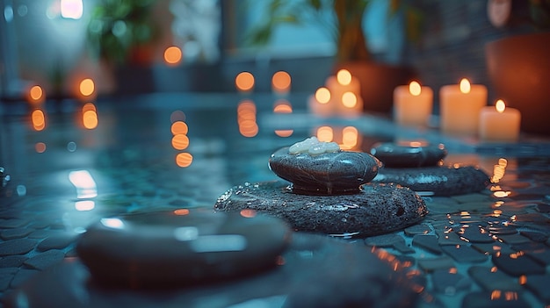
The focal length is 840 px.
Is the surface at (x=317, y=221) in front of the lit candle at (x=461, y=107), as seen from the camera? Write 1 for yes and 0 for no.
1

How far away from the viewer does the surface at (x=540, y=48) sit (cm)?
111.8

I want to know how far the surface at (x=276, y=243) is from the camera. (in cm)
66.9

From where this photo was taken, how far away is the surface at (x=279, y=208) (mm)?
801

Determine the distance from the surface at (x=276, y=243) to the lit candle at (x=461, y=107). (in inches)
25.2

